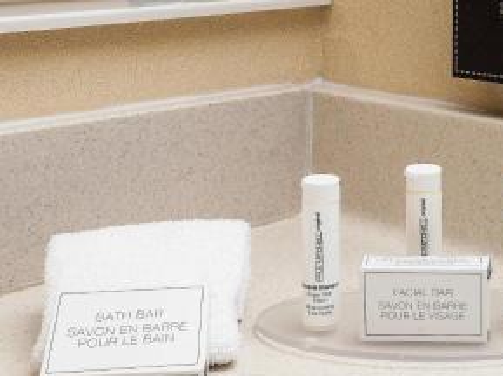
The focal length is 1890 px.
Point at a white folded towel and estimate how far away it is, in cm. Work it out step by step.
Location: (157, 270)
Edges: (46, 263), (249, 275)
Apparent span = sqrt((249 - 46)**2 + (275 - 263)**2) = 203 px
True span ~ 12.5 cm
Distance = focal length * true span / apparent span = 1890 * 12.5 / 203 = 116.4 cm
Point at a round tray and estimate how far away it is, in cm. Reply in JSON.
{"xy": [498, 345], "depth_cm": 113.0}
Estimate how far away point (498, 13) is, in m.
1.25
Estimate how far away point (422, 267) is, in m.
1.12
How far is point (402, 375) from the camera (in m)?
1.10
